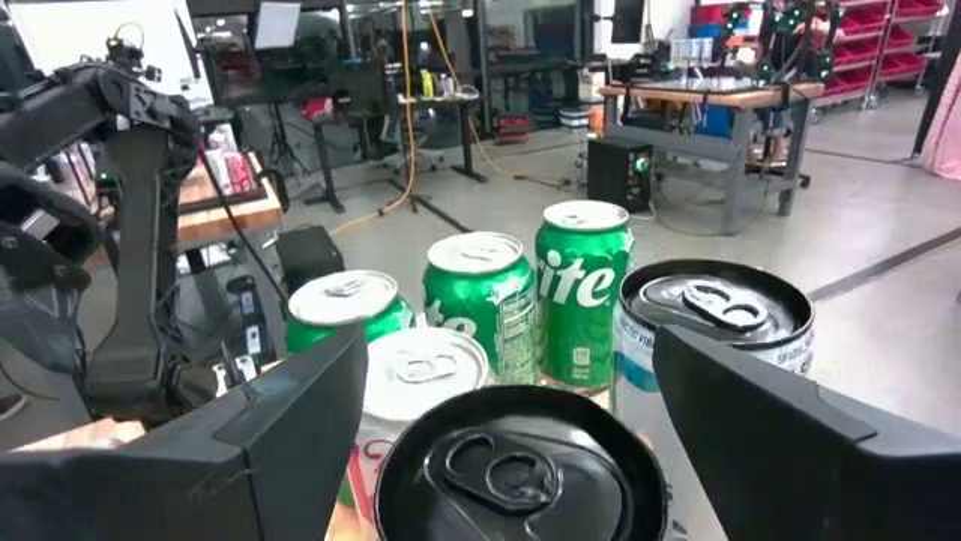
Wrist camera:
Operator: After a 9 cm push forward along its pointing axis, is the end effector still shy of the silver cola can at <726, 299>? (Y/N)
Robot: N.
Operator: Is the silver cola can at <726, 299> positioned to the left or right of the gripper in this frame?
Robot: Right.
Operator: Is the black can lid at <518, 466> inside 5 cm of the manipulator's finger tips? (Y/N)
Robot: Y.
